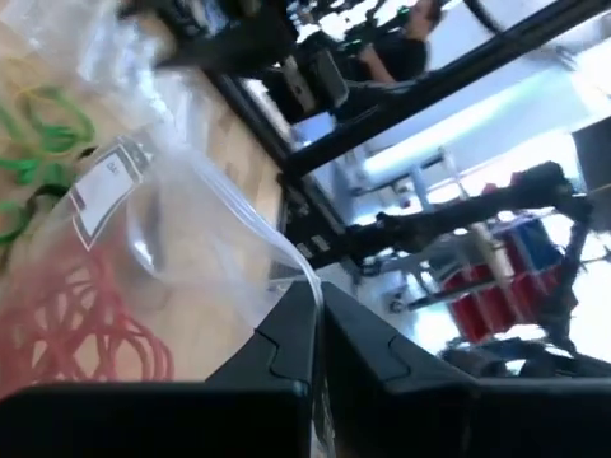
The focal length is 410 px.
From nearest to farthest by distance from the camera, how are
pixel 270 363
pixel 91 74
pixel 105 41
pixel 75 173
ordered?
pixel 270 363 → pixel 75 173 → pixel 91 74 → pixel 105 41

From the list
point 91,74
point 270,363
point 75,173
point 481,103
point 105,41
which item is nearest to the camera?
point 270,363

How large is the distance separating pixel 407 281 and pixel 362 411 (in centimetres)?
400.1

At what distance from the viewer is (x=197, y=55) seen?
9.00 inches

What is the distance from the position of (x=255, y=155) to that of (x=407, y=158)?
3.684 m

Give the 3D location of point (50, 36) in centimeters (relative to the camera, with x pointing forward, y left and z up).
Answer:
(37.4, 24.2, 18.3)

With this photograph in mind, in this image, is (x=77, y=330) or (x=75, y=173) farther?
(x=75, y=173)

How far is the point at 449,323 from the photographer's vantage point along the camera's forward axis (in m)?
4.011

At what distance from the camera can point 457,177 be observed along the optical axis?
4030 millimetres

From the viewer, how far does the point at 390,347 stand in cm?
7.0

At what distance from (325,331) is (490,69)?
617 mm

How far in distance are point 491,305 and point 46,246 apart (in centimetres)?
414.0

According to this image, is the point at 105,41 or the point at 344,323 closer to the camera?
the point at 344,323

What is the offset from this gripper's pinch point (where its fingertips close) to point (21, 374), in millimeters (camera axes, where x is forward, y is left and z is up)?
(129, 178, -70)

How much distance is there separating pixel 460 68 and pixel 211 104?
36.3 centimetres

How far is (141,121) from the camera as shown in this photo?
449 mm

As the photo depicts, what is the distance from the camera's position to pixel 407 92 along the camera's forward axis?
639 mm

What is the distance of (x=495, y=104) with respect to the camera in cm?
398.0

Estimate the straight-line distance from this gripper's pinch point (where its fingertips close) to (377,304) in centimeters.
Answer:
363.0

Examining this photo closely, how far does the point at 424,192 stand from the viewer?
3.968 m

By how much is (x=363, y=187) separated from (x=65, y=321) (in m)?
3.945

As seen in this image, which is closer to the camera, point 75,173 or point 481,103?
point 75,173

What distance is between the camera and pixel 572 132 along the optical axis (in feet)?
12.459

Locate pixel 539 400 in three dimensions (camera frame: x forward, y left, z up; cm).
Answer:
(3.6, -2.0, -1.5)

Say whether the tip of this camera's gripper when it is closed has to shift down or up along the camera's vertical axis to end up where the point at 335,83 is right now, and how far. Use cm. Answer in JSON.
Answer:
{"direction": "up", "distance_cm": 11.4}

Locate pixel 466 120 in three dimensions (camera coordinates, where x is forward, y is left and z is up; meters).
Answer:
(4.043, -1.535, 1.042)

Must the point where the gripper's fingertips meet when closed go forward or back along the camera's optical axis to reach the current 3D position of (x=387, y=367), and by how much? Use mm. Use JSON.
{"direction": "back", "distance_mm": 46}
